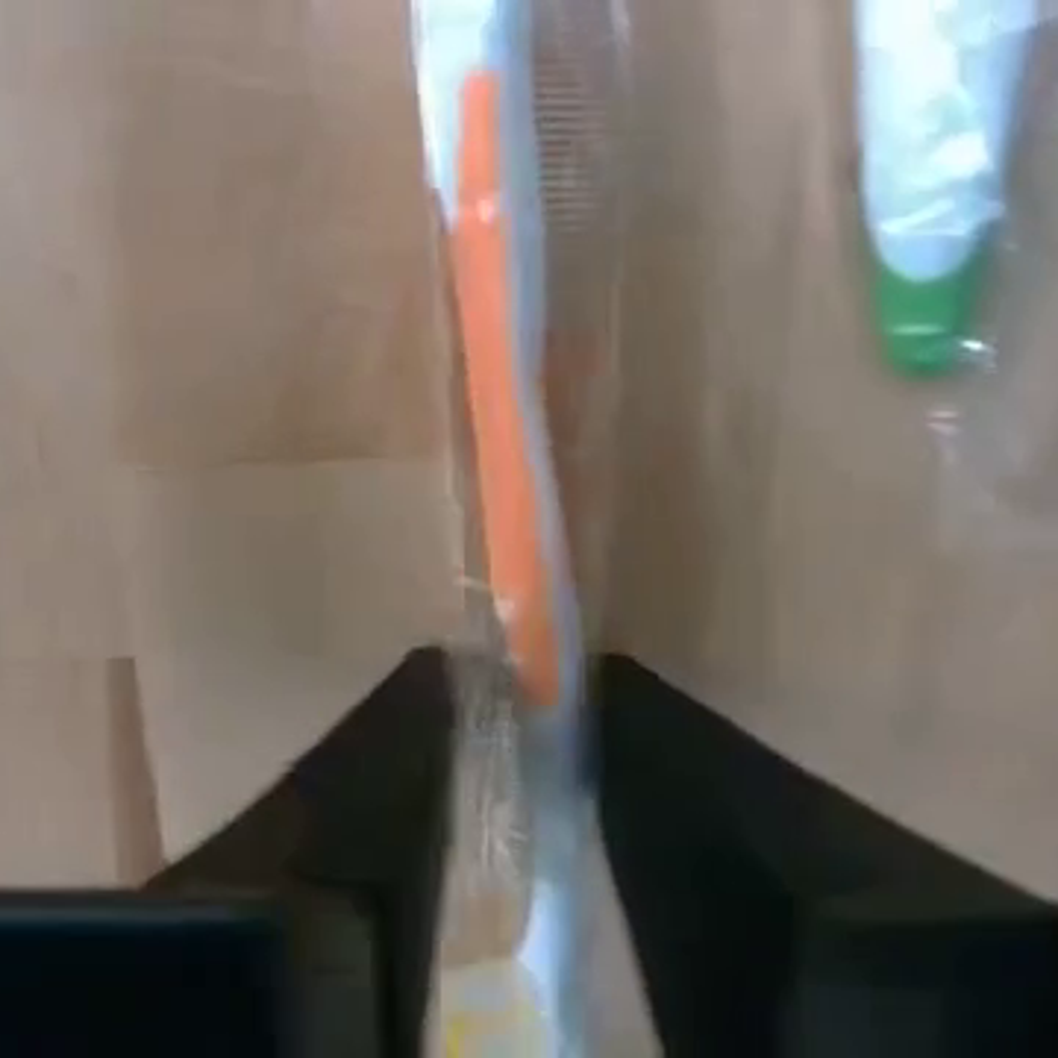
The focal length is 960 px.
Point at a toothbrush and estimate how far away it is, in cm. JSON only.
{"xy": [941, 48], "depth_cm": 7.5}
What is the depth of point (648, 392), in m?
0.084
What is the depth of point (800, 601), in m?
0.093
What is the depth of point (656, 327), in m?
0.082
